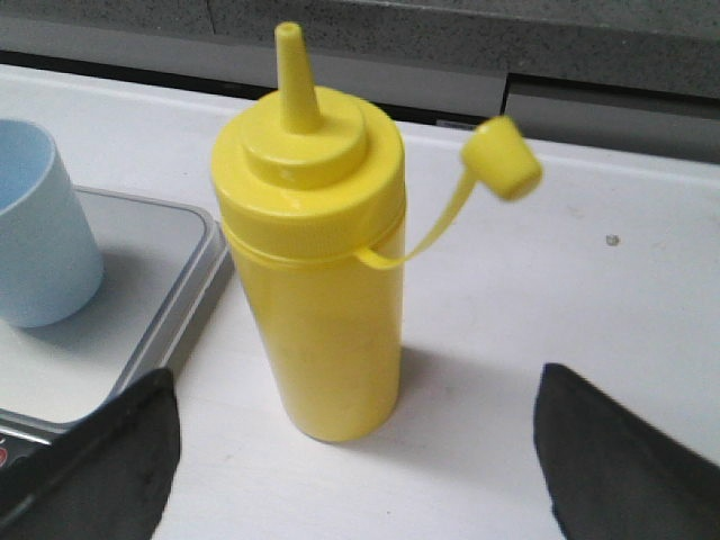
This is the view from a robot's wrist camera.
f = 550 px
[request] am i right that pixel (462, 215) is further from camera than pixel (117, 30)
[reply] no
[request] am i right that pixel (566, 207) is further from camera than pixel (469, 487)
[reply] yes
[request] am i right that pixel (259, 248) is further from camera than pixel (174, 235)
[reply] no
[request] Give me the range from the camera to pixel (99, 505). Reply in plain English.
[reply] I'd say 83 mm.
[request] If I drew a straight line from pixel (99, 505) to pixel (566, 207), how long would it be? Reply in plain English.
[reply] Roughly 350 mm in a straight line.
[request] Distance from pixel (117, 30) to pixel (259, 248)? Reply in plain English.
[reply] Best guess: 385 mm.
